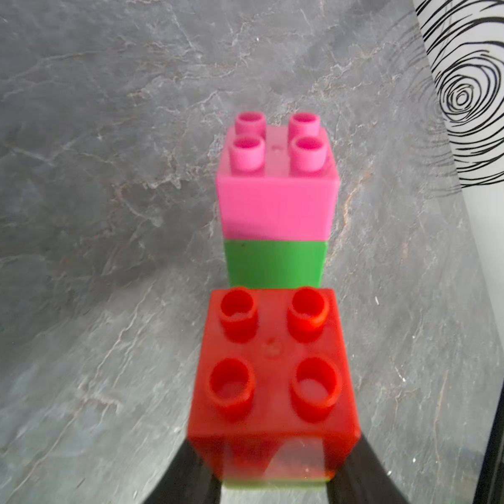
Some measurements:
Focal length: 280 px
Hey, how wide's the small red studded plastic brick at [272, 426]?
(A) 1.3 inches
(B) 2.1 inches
A
